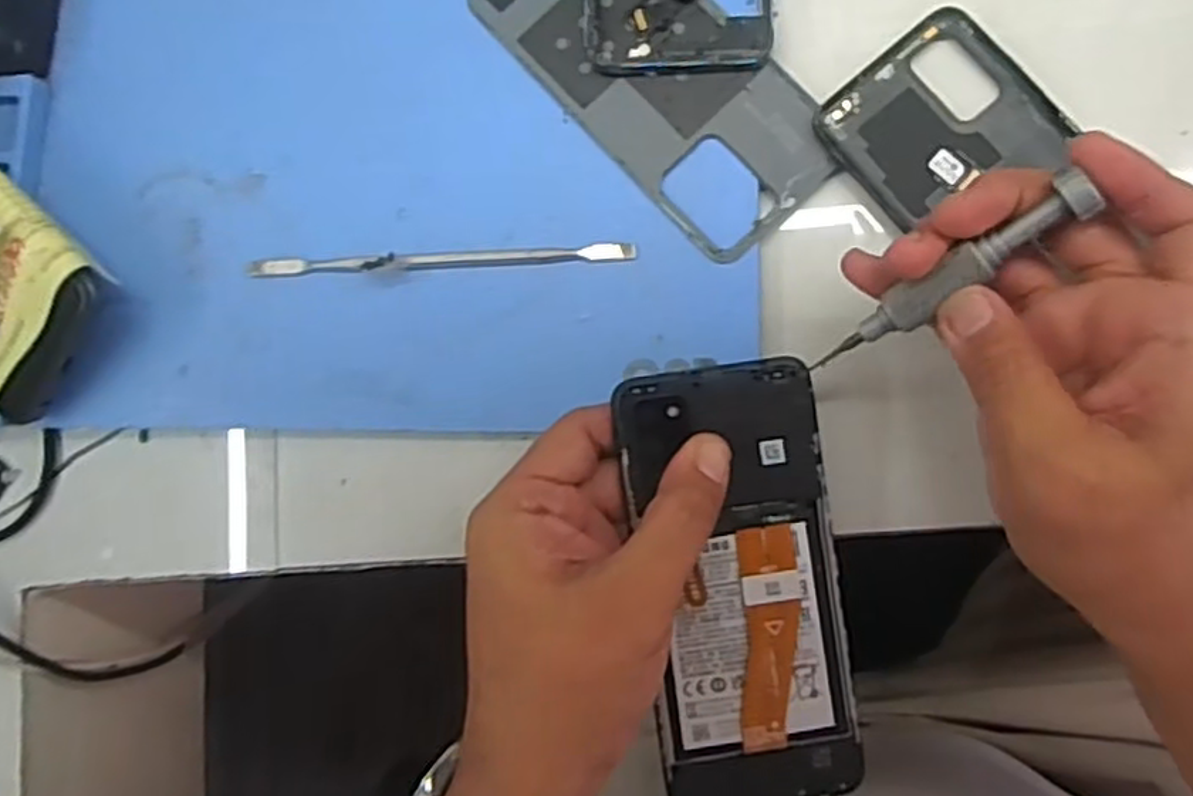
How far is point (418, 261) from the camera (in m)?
0.353
